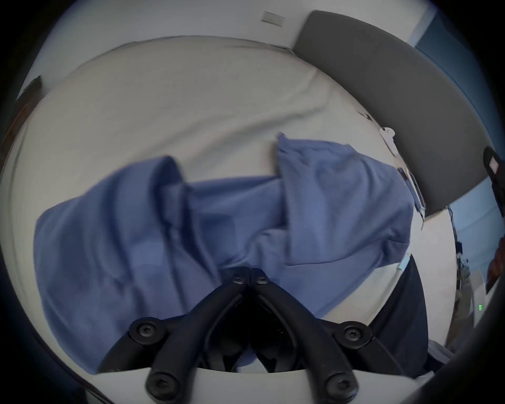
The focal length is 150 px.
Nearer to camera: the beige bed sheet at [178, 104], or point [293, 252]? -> point [293, 252]
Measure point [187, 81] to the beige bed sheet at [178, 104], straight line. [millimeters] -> 98 mm
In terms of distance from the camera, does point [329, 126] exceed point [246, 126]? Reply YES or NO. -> YES
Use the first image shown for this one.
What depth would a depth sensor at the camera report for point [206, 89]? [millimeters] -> 208 mm
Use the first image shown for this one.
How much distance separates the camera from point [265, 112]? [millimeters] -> 213 mm
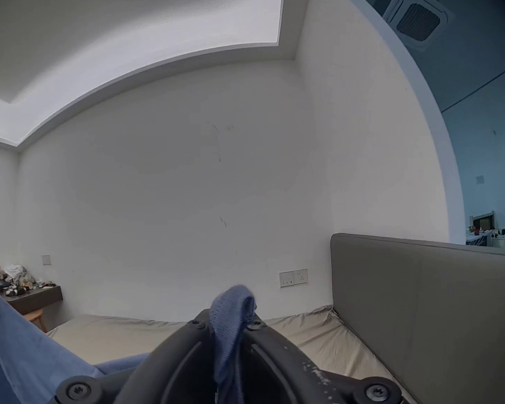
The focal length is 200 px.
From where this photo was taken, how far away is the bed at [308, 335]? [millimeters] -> 858 mm
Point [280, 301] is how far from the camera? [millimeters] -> 1136 mm
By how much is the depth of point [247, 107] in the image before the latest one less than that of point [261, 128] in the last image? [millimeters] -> 1067 mm
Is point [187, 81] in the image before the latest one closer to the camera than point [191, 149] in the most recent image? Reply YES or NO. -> YES
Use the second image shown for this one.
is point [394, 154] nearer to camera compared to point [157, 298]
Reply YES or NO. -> YES
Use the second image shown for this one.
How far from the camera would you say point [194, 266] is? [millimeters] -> 1161 mm
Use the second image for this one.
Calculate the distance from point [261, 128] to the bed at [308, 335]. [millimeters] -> 1267 mm
